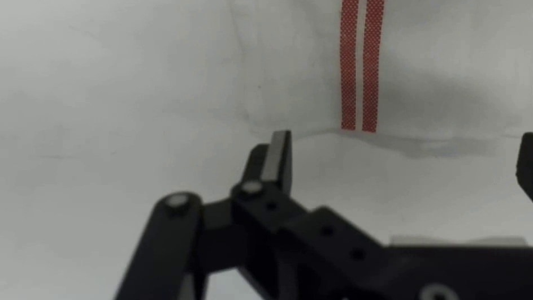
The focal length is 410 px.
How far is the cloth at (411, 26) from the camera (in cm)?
27.7
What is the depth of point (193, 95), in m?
0.26
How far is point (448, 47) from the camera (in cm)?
27.8
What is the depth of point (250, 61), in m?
0.27
